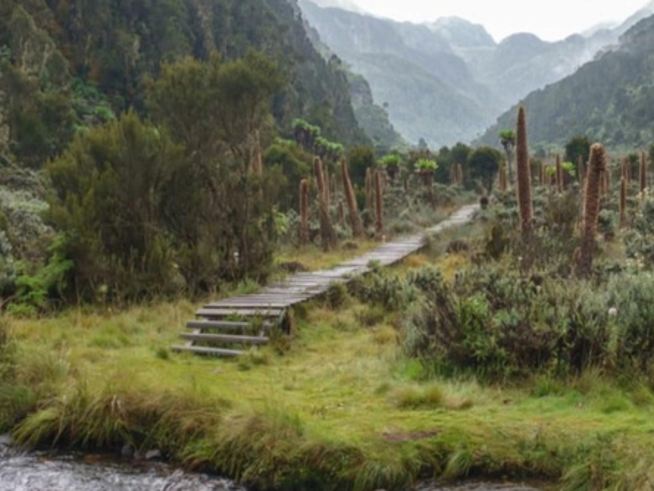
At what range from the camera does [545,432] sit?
20.2ft

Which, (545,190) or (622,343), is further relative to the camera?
(545,190)

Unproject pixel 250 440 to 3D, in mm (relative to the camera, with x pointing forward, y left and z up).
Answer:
(6019, 639, -1604)

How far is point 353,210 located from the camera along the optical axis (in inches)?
1178

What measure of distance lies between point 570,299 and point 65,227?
8066mm

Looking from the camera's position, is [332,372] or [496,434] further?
[332,372]

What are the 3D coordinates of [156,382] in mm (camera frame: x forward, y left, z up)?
(7022, 1674, -1349)

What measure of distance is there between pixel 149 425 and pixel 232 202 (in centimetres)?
739

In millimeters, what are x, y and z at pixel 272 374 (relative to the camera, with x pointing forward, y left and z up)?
(8721, 662, -1533)

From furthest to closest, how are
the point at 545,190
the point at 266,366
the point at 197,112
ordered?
the point at 545,190 → the point at 197,112 → the point at 266,366

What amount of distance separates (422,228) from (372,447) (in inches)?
1173

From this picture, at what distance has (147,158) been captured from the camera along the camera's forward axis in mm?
12781

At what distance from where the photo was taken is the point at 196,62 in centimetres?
1463

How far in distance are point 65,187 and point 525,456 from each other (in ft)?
33.3

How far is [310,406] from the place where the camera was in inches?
278

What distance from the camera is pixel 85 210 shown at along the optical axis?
462 inches

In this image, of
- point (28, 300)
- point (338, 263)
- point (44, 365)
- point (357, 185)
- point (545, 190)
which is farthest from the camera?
point (357, 185)

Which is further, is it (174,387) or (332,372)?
(332,372)

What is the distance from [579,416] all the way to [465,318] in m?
2.11

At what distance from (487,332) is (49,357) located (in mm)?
4783

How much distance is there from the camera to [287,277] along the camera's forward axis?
15373 millimetres

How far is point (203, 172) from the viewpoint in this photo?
1341 cm

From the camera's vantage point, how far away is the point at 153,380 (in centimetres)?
714
